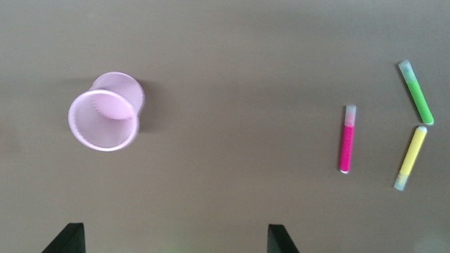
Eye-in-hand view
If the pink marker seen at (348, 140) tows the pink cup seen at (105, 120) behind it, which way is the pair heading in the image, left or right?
right
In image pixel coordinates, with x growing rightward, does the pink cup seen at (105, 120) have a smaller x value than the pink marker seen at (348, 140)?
yes
